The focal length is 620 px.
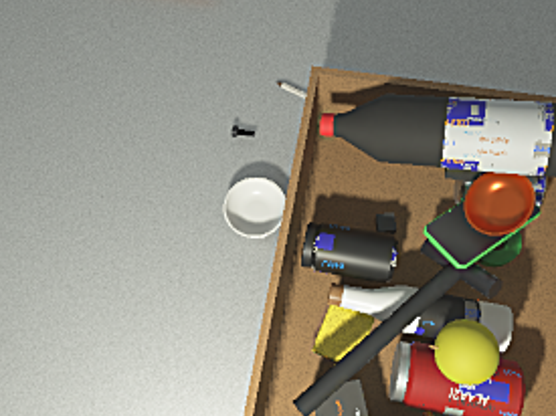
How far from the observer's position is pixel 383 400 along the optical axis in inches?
33.82

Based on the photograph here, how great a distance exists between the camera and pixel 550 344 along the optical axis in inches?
34.25

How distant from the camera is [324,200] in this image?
949 millimetres

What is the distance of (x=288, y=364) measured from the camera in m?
0.880

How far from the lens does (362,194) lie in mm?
948

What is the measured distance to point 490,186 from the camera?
825 mm

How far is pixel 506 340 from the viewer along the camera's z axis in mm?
809

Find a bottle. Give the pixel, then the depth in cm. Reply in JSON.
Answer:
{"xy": [470, 134], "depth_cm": 74.4}

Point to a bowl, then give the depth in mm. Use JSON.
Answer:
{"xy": [500, 202], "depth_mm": 817}

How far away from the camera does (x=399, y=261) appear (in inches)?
36.02

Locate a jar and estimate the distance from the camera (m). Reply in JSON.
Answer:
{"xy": [451, 396], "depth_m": 0.782}
